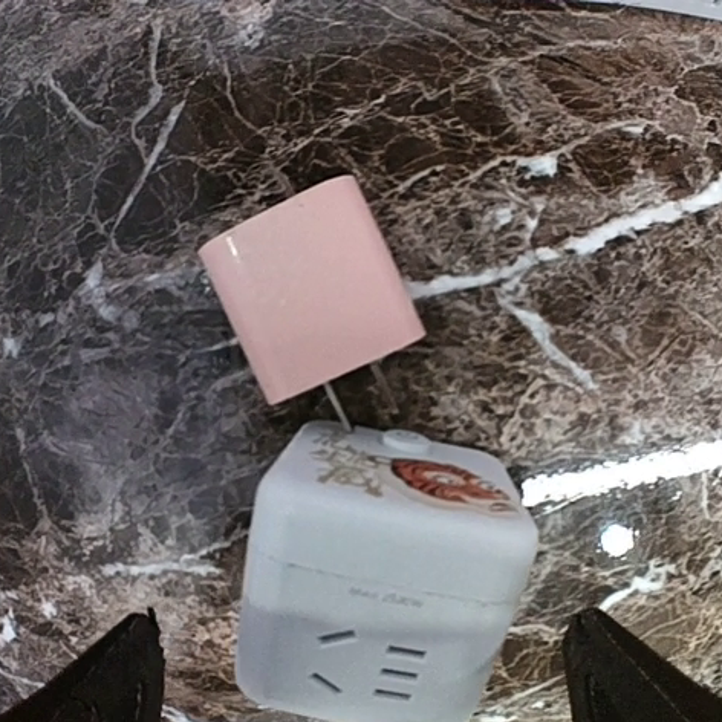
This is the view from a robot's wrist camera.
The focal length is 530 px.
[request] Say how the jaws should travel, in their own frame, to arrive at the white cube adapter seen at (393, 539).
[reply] 0.1 inches right / 0.8 inches up / 0.4 inches forward
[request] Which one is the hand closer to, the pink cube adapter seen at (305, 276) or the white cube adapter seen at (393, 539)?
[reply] the white cube adapter
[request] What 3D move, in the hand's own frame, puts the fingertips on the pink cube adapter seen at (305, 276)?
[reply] 0.6 inches left / 2.3 inches up / 2.0 inches forward
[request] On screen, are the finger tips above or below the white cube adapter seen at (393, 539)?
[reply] below
